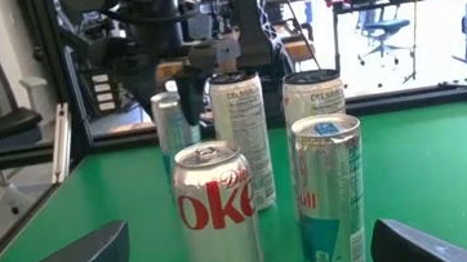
Input: If I'm looking into the lens and want the blue-tabbed can at pixel (328, 172) moved next to the silver Diet Coke can at pixel (213, 173), do I move it to my right or left?
Output: right
Input: When pixel columns are numbered from the right, which object has the smaller column index, the silver Diet Coke can at pixel (213, 173) or the blue-tabbed can at pixel (328, 172)?
Output: the blue-tabbed can
